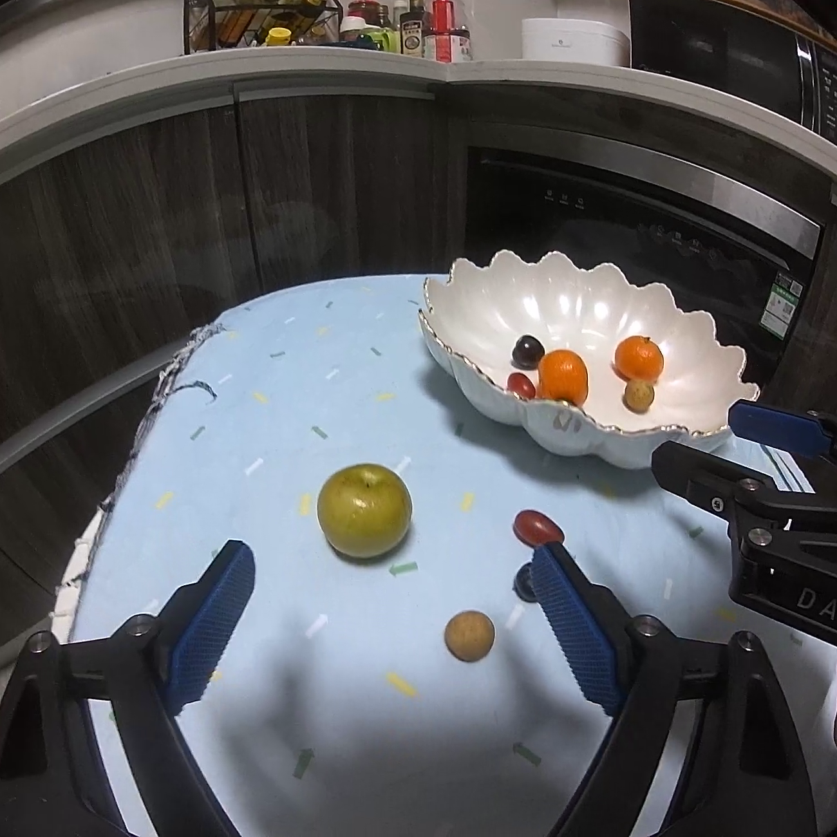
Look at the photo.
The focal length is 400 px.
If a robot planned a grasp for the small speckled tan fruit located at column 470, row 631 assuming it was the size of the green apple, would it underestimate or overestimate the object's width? Overestimate
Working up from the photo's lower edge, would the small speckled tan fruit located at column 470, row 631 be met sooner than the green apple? Yes
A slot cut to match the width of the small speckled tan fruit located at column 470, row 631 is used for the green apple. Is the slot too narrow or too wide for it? Too narrow
